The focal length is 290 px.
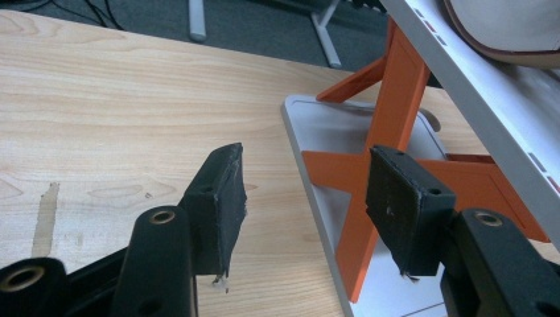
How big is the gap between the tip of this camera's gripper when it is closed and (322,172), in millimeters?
152

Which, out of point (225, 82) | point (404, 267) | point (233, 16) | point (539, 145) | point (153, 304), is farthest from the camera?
point (233, 16)

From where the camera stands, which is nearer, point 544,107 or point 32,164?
point 544,107

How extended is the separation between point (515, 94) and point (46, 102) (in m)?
0.34

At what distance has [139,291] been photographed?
0.165ft

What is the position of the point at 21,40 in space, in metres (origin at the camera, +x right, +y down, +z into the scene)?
(-0.237, -0.109, 0.261)

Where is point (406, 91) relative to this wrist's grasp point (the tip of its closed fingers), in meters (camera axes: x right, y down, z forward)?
(0.070, -0.050, 0.068)

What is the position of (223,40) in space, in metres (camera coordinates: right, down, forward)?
(-0.272, -0.574, 1.384)

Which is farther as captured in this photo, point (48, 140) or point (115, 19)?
point (115, 19)

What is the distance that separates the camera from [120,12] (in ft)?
4.03

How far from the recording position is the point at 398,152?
10.0 centimetres

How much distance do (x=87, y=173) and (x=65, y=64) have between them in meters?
0.12

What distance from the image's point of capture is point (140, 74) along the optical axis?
291mm

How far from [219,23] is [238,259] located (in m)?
1.47

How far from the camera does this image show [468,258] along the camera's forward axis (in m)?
0.06

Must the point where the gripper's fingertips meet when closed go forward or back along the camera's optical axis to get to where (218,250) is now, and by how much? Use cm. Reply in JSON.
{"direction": "back", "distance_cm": 3.3}

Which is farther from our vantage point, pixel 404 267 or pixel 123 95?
pixel 123 95

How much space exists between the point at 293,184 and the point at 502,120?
0.598 feet

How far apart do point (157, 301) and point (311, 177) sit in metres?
0.24

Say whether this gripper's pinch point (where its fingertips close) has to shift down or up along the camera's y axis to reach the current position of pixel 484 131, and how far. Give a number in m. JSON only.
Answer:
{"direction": "up", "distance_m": 0.021}

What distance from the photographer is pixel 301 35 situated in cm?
169.1

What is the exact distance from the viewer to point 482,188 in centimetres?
14.0

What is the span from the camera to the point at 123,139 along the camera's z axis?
0.803 feet

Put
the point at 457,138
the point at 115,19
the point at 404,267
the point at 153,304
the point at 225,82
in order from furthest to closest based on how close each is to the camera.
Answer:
the point at 115,19, the point at 457,138, the point at 225,82, the point at 404,267, the point at 153,304

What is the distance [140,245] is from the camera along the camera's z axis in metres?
0.06

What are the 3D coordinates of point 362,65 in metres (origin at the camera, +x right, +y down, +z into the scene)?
(0.501, -0.568, 1.739)

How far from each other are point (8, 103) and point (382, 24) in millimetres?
2465
